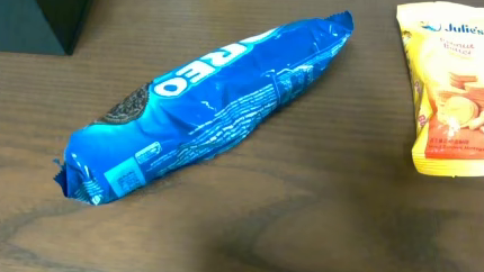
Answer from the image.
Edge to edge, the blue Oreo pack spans five centimetres.
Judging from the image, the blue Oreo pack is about seventeen centimetres long.
